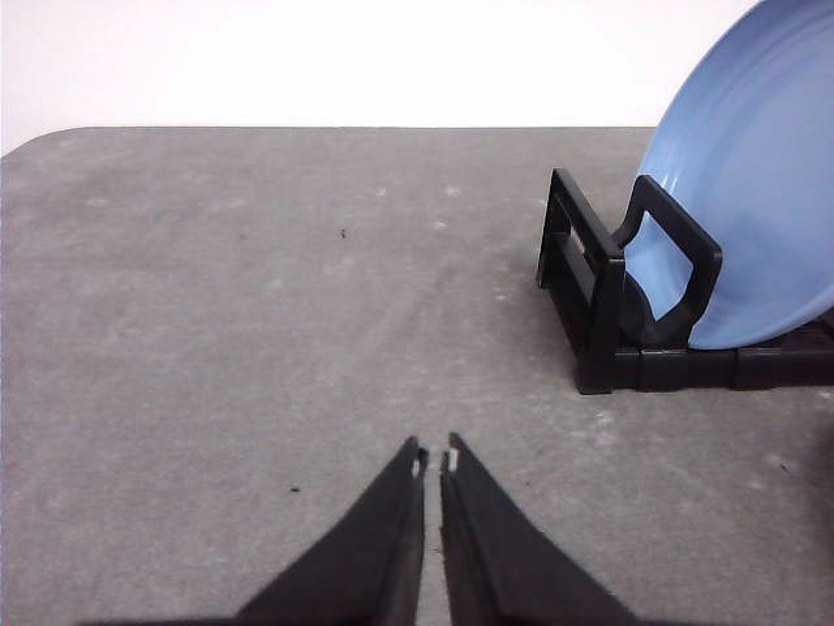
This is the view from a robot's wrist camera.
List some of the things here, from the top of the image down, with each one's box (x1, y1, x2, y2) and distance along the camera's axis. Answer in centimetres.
blue plate: [626, 0, 834, 350], 34.7 cm
black dish rack: [537, 168, 834, 394], 29.7 cm

